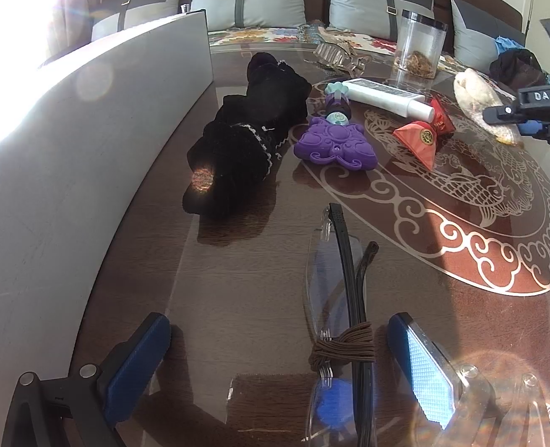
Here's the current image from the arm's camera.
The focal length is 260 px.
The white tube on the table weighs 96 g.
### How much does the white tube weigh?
96 g

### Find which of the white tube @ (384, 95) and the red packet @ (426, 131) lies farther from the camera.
The white tube

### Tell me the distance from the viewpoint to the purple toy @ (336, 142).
~16.6cm

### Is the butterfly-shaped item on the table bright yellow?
No, the butterfly-shaped item is purple.

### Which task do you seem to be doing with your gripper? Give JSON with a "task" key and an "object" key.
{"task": "reaching to grasp or place", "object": "folded eyeglasses"}

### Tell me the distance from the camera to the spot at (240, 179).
~13.5cm

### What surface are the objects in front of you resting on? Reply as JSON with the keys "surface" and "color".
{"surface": "table", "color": "dark brown"}

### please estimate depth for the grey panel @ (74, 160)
~9.9cm

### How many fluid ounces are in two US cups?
16 fluid ounces

